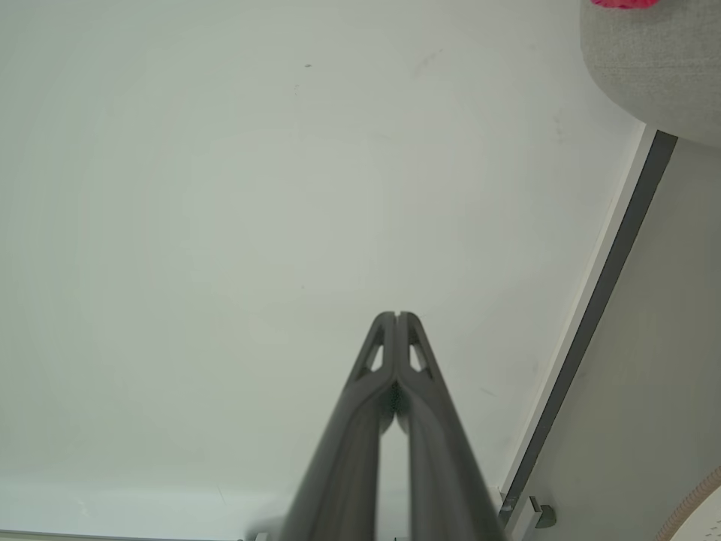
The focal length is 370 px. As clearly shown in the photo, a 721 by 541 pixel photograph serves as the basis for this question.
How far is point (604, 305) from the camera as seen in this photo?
0.692 metres

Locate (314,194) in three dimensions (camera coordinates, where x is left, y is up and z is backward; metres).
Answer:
(0.076, 0.122, -0.620)

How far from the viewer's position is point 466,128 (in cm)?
56.5

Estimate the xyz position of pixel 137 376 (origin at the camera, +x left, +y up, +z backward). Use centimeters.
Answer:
(47.0, -22.4, -79.8)

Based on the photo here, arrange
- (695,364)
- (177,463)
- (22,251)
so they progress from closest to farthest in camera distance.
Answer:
(695,364)
(22,251)
(177,463)

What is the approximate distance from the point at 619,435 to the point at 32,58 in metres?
1.123

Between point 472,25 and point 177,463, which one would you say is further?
point 177,463

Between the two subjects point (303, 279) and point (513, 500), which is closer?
point (303, 279)

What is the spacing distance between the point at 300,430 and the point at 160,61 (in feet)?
2.465

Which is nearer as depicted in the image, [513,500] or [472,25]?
[472,25]

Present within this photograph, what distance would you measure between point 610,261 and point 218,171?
70.3 cm

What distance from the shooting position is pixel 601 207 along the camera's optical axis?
61.0 centimetres

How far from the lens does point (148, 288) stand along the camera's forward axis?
0.705 m

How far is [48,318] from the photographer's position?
737 millimetres

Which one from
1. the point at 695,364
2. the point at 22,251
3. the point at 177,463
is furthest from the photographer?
the point at 177,463

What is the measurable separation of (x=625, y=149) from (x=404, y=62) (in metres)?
0.386

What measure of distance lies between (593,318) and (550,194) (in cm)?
29.7

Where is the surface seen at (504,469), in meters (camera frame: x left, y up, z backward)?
(-0.391, -0.549, -0.925)

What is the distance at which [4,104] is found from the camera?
57.2 centimetres

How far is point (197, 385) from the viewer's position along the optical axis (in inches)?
31.78

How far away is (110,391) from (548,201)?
3.186ft

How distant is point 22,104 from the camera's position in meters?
0.571

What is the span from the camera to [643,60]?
0.762ft
